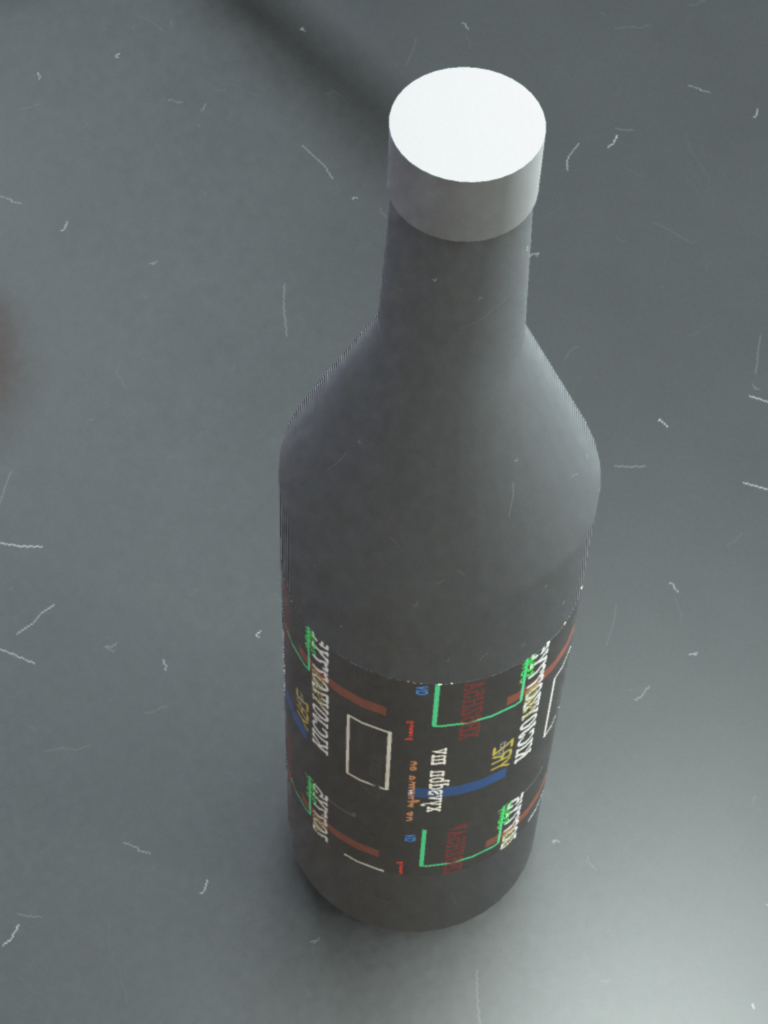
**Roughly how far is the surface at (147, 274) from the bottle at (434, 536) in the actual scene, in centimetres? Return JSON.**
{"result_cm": 33.1}

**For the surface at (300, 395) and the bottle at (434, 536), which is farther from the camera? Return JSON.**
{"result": "surface at (300, 395)"}

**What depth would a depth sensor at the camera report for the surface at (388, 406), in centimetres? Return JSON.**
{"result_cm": 46.5}

